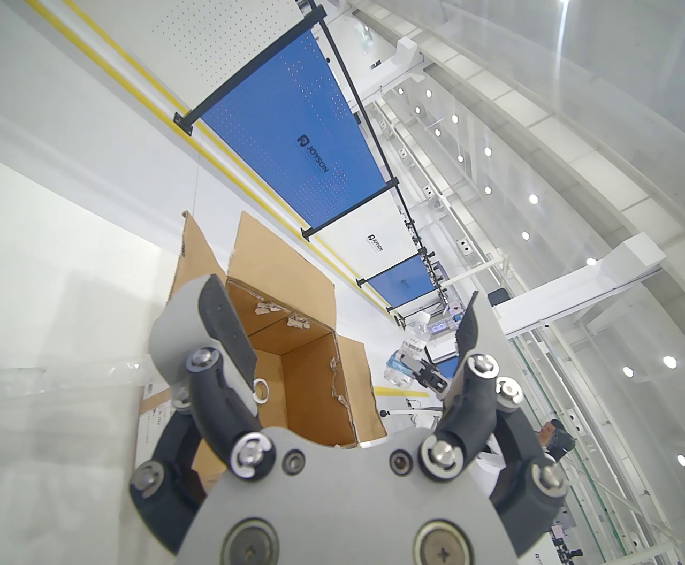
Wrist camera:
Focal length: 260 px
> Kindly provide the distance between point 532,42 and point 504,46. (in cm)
106.3 centimeters
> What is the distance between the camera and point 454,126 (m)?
9.260 meters
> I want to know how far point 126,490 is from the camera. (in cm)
27.1 centimeters
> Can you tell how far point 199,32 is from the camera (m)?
1.347 meters
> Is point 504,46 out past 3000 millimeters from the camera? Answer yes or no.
yes
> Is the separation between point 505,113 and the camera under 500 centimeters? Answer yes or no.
no
